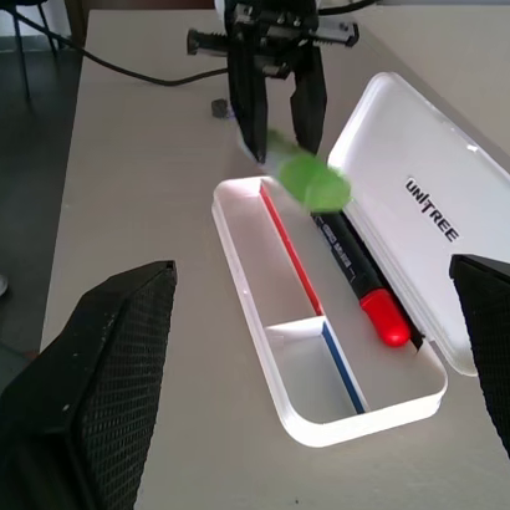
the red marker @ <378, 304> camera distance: 28 cm
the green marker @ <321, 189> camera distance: 27 cm
